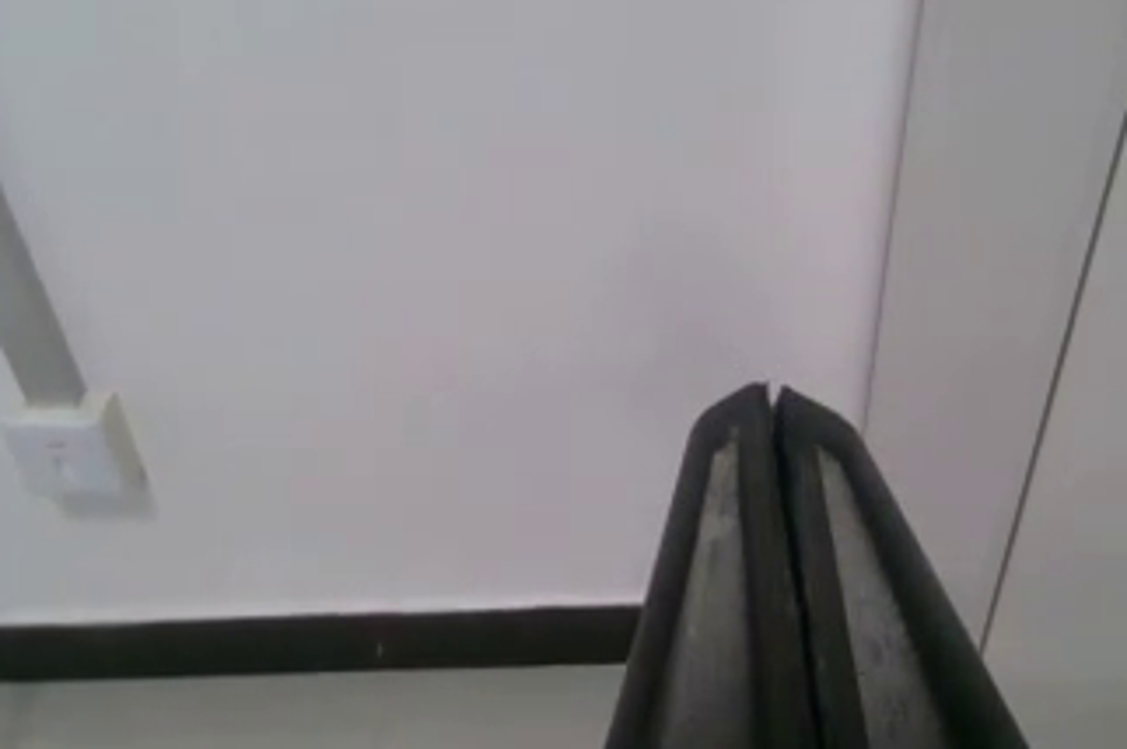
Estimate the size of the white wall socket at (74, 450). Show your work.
Actual size ≈ 5.9 cm
Endpoints: (18, 463), (131, 439)
Size in pixels = sqrt((131 - 18)^2 + (463 - 439)^2) = 116 px
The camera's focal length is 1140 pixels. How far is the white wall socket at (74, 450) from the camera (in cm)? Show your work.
Distance from the camera = focal length * actual size / size in pixels = 1140 * 5.9 / 116 = 58.0 cm
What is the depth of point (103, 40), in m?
0.47
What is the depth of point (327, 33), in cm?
47.7
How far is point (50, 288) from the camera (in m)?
0.54
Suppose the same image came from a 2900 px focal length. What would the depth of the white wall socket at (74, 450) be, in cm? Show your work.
Distance from the camera = focal length * actual size / size in pixels = 2900 * 5.9 / 116 = 147.5 cm
